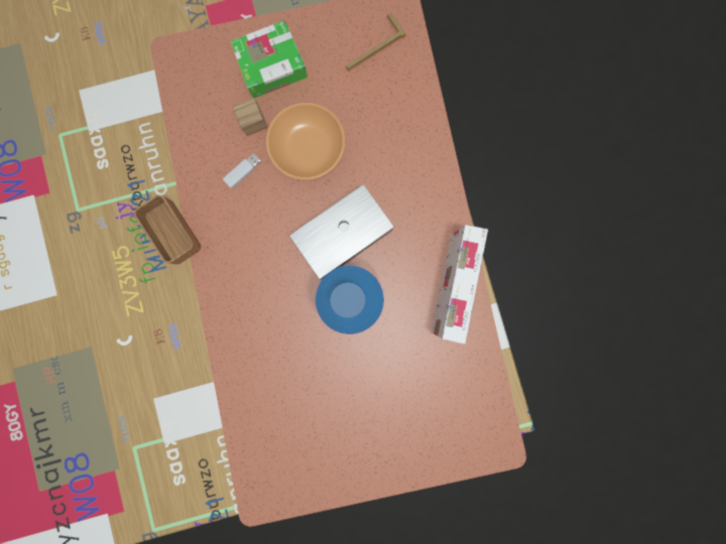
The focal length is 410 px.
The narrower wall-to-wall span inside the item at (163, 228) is 4 centimeters.
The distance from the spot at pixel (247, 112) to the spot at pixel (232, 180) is 8 centimeters.
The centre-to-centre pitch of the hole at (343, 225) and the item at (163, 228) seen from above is 21 centimeters.
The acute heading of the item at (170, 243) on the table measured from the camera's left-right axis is 56 deg.
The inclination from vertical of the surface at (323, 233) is 90 deg.
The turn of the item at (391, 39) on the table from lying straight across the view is 33 deg.
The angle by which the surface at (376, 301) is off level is 54 deg.
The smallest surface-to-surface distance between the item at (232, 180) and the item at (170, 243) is 7 centimeters.
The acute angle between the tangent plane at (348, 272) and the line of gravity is 36 deg.
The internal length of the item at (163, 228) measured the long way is 7 centimeters.
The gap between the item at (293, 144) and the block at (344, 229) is 4 centimeters.
